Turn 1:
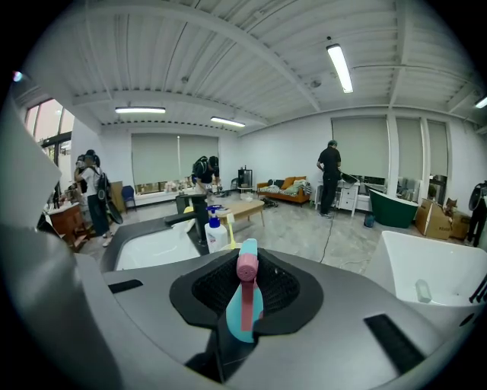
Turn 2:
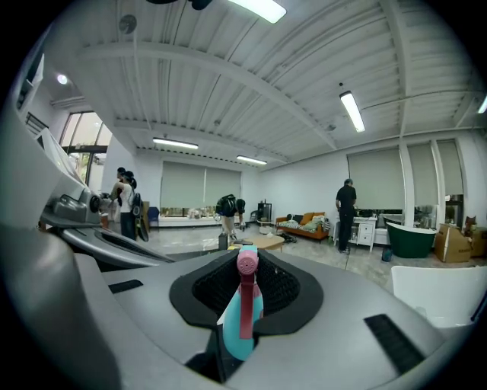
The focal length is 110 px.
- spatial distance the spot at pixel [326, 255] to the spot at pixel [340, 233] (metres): 0.57
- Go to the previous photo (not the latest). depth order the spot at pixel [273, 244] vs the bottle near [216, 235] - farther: spot at pixel [273, 244]
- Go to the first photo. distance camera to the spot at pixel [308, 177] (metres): 3.20
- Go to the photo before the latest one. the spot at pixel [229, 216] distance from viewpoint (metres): 0.25
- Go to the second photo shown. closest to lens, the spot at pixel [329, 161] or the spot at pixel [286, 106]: spot at pixel [286, 106]
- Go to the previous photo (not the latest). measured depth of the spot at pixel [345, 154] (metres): 2.38
